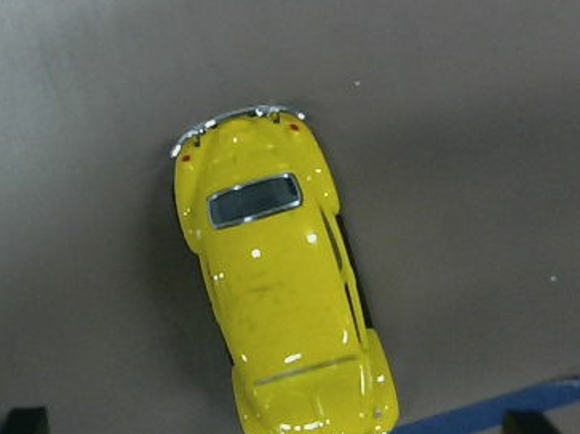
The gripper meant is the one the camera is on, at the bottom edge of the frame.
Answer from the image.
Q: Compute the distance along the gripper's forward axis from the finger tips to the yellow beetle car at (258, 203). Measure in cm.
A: Moving straight along its axis, the tool tip reaches the level of the yellow beetle car at (258, 203) after 4.6 cm.
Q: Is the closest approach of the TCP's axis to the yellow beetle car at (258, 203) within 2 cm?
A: no
